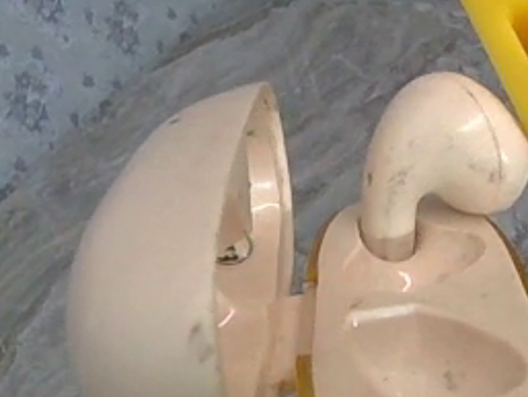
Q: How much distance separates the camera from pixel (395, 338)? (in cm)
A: The z-distance from the camera to pixel (395, 338) is 7.1 cm.
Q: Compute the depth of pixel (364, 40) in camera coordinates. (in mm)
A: The estimated depth of pixel (364, 40) from the camera is 666 mm.
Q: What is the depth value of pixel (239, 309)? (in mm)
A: In camera coordinates, pixel (239, 309) has a depth of 71 mm.
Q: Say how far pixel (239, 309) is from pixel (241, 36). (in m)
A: Pixel (241, 36) lies at a distance from pixel (239, 309) of about 0.674 m.
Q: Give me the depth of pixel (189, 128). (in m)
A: From where the picture was taken, pixel (189, 128) is about 0.076 m away.
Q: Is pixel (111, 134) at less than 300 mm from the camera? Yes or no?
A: No.
